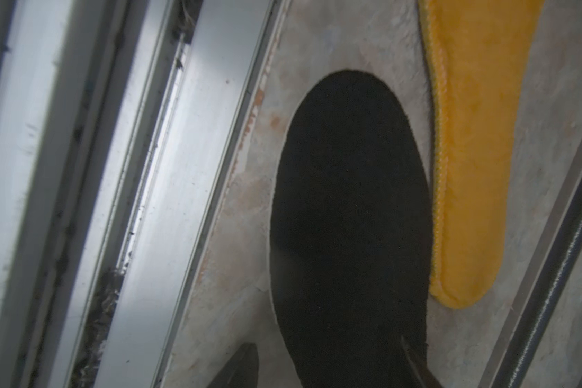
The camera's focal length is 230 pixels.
* **the fuzzy mustard insole at column 476, row 33 forward distance from tips along the tool axis:** 7 cm
* **the smooth black insole at column 351, row 218 forward distance from tips along the tool axis:** 3 cm
* **claw alignment to the smooth black insole at column 351, row 218:** right: 1 cm / up: 4 cm
